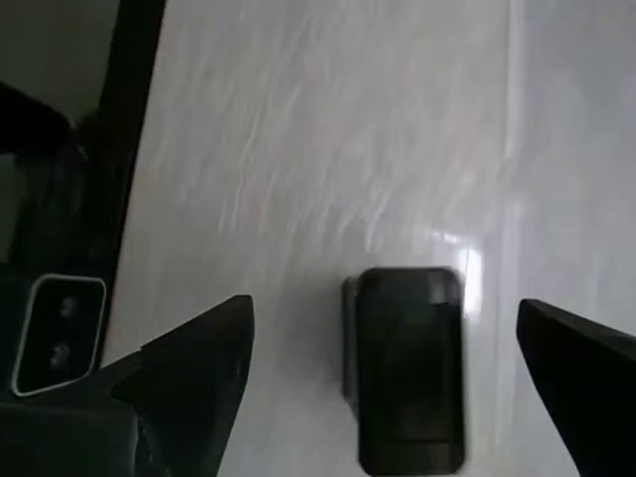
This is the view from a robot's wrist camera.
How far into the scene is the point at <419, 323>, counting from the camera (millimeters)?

117

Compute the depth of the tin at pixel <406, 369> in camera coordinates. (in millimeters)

116

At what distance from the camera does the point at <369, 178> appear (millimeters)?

204

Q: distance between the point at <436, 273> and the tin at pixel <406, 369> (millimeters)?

28

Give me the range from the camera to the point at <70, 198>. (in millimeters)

205

